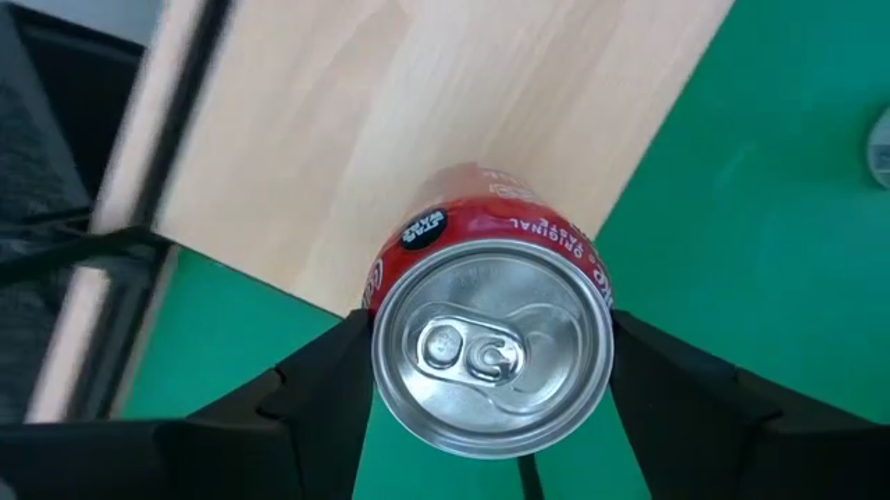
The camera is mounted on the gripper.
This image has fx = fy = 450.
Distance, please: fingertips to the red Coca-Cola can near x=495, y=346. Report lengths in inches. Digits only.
0.2
